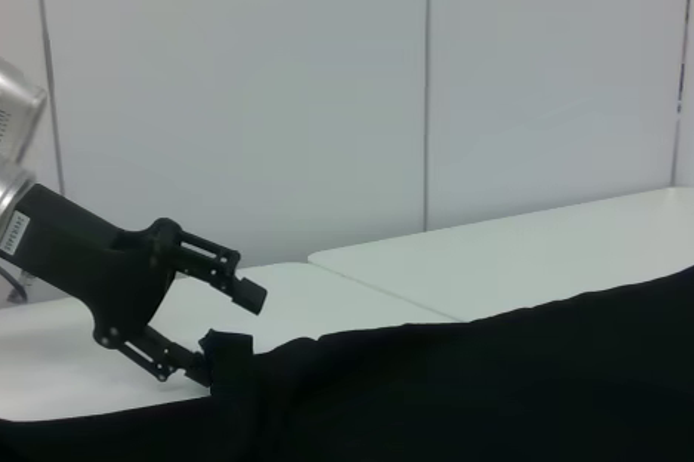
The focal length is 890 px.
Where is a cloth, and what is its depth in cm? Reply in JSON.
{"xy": [571, 452], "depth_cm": 47.7}
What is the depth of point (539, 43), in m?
1.071
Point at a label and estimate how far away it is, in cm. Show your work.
Location: (14, 236)
Endpoints: (6, 252), (23, 214)
Size in the image = √((23 - 6)² + (252 - 214)²) = 42 px
Actual size ≈ 2.6 cm
Distance = focal length × actual size / size in the image = 890 × 2.6 / 42 = 55.1 cm
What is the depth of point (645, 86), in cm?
117.0
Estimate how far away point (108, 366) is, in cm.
62.8
